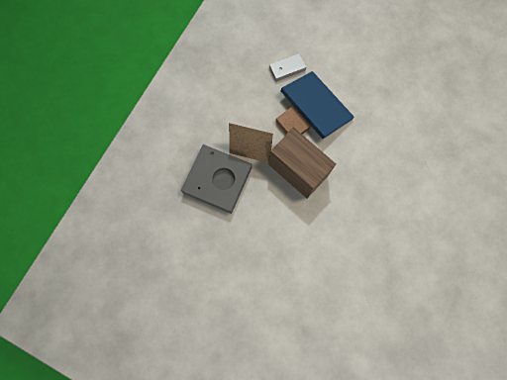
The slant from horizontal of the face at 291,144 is 0 degrees.
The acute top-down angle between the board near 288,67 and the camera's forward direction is 69 degrees.
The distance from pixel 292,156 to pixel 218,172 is 6 inches.
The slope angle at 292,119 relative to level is 0 degrees.
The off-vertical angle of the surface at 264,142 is 12 degrees.
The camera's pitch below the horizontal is 76 degrees.
